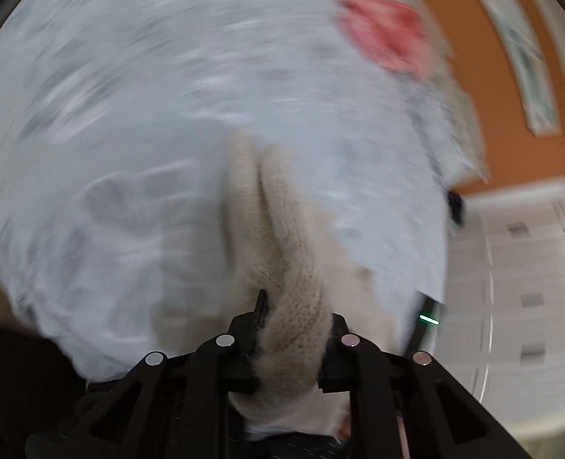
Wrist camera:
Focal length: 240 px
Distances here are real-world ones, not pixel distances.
Please determine how far apart the point at (x=218, y=223) and the point at (x=343, y=50) are. Approx. 74.2cm
quick q: the point at (x=382, y=324) farther from cam than the point at (x=440, y=245)? True or false? False
Quick one: depth of the point at (x=343, y=50)? Approx. 60.1cm
Find the depth of the point at (x=218, y=223). Approx. 22.3cm
Check if the point at (x=407, y=244) is closer to camera than the point at (x=338, y=162). True or false? False
From where this photo was taken, how far away is the point at (x=149, y=340)? Approx. 15.8cm
How far is the point at (x=149, y=340) from the point at (x=382, y=324)? Approx. 40.1cm
